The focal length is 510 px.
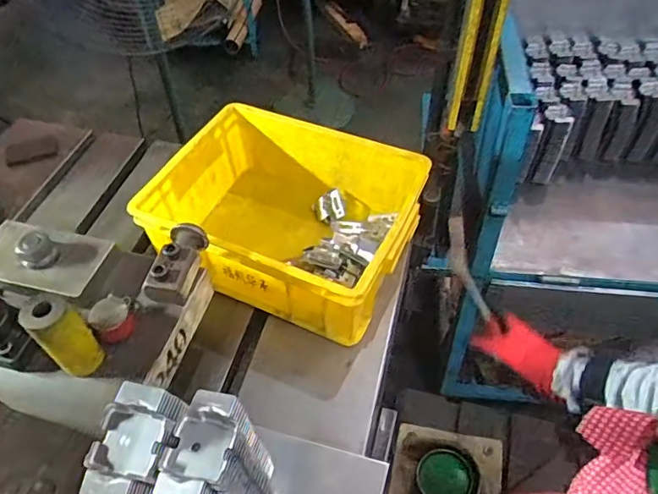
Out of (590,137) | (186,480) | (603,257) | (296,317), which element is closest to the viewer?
(186,480)

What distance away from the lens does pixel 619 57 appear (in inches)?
52.85

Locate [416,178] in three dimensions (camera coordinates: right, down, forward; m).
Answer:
(0.124, -0.098, 0.724)

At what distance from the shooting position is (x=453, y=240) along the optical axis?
3.540 feet

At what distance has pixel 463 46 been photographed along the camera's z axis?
0.748 meters

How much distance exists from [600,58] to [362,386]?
118.2 centimetres

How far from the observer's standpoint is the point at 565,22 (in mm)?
1363

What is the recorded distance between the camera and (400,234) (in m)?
0.646

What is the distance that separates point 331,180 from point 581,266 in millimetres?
623

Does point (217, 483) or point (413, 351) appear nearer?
point (217, 483)

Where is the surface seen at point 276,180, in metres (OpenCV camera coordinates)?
(-0.091, -0.114, 0.880)

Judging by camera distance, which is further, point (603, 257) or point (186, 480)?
point (603, 257)

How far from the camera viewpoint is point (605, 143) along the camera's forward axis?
1260 millimetres

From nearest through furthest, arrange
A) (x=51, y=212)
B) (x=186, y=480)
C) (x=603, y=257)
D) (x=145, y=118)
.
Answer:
(x=186, y=480) → (x=51, y=212) → (x=603, y=257) → (x=145, y=118)

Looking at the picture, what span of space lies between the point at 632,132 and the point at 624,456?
1.198 metres

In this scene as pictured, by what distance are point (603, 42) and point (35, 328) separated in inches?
59.76

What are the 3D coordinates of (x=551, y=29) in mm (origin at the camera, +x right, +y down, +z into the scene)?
(594, -583, 1366)

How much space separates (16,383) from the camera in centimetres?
51.2

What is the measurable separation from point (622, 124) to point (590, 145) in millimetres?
79

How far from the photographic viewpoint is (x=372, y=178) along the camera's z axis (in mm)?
782

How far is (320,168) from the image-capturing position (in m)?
0.817

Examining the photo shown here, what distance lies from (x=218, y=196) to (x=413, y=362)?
100.4 centimetres
